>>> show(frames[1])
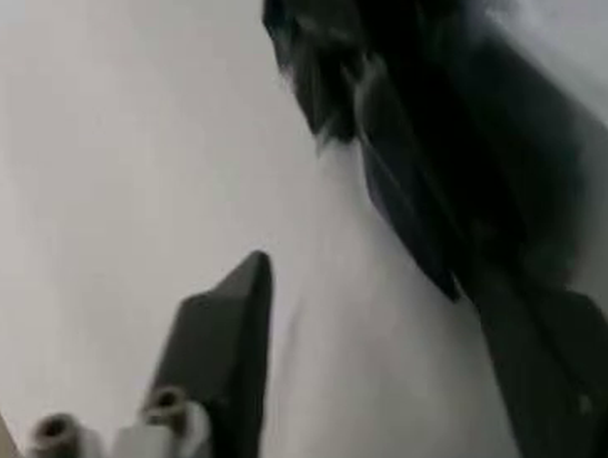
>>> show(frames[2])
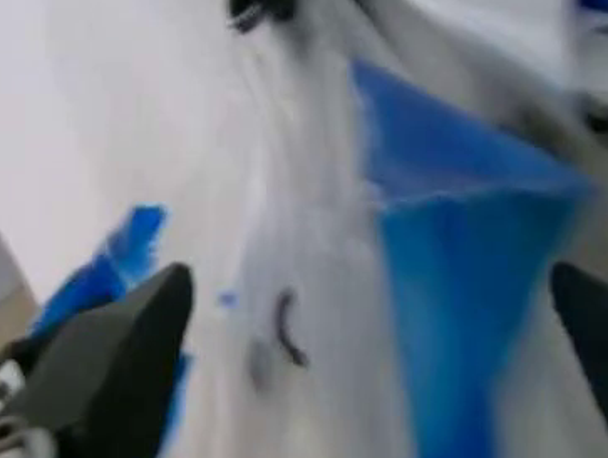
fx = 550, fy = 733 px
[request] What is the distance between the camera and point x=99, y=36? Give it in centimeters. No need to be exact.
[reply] 50 cm
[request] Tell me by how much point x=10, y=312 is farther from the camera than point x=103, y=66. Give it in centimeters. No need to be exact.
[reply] 165 cm
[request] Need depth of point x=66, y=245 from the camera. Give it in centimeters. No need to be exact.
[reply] 75 cm
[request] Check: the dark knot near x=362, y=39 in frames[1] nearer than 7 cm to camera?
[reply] No
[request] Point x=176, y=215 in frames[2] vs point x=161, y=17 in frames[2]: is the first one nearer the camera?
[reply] No
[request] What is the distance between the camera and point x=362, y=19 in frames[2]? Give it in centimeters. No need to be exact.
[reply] 28 cm
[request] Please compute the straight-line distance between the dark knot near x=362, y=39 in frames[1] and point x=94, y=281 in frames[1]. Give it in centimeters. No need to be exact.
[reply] 32 cm
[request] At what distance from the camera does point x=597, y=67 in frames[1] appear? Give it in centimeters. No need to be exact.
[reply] 12 cm
